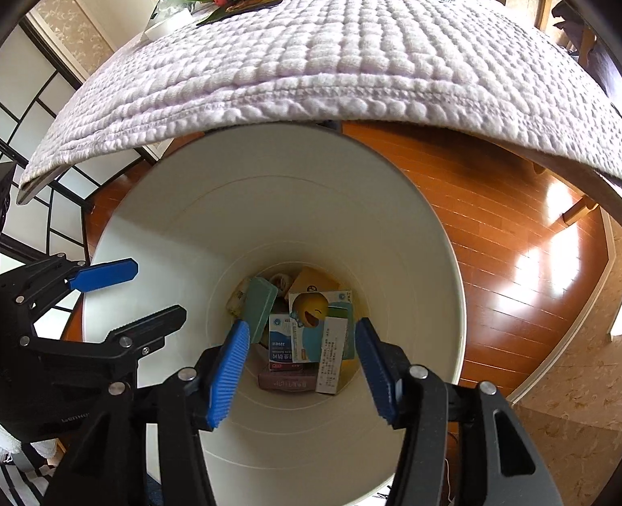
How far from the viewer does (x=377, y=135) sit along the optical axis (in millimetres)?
1118

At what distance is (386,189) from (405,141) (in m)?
1.157

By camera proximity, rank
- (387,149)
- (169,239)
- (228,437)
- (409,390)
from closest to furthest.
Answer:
1. (409,390)
2. (228,437)
3. (169,239)
4. (387,149)

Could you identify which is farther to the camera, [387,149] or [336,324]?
[387,149]

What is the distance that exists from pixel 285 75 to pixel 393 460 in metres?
0.175

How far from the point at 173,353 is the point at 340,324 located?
0.647ft

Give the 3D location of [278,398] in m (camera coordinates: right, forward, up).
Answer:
(-0.039, 0.268, -0.179)

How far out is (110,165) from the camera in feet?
3.876

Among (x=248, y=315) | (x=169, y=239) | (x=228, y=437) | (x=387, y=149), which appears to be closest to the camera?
(x=228, y=437)

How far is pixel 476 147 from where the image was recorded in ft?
3.389

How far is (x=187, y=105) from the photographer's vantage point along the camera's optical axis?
7.1 cm

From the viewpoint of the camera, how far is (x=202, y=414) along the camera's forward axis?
0.061 metres

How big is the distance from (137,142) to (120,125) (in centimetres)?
2.3

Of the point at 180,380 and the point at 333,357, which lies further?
the point at 333,357

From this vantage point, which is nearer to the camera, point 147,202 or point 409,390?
point 409,390

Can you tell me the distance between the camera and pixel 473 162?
3.294ft

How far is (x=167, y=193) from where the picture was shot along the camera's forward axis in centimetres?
18.6

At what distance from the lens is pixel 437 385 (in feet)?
0.197

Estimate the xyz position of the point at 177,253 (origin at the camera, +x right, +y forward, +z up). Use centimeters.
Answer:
(-14.1, 23.5, 0.1)

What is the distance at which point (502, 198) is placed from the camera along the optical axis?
36.47 inches

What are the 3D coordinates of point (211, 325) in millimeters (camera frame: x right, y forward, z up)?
(-131, 302, -95)

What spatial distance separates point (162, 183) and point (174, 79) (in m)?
0.121

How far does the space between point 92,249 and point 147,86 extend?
1.698 metres
